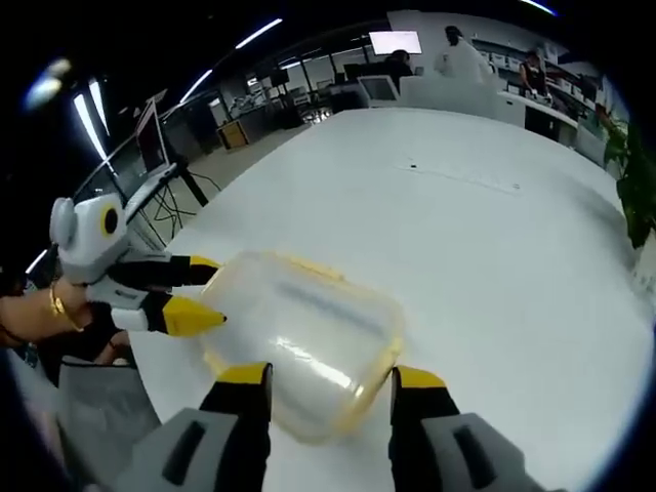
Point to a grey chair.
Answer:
[96, 410]

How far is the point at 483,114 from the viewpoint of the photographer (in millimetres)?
552

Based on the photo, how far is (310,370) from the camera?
0.512ft

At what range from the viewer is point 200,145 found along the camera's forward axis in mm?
4146

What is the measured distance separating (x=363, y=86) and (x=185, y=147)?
4.725 metres

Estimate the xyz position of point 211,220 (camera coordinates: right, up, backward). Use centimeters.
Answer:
(-27.5, 9.6, -44.6)

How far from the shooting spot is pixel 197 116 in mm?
3657

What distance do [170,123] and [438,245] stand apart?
19.903 feet

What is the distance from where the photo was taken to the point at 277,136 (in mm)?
3509

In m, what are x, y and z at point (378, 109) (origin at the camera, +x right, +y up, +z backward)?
(0.225, 0.696, -0.783)

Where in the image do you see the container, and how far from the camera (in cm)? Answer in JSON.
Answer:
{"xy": [308, 334], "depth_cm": 17.6}

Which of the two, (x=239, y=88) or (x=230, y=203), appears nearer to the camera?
(x=230, y=203)

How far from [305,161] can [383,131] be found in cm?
25.5

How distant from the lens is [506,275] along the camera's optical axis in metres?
0.183

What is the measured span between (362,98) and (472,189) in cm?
379.9

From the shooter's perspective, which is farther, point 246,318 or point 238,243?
point 238,243

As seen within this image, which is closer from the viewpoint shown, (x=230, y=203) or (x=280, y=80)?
(x=230, y=203)

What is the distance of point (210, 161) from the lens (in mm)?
4061

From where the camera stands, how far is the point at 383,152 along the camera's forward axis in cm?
43.6
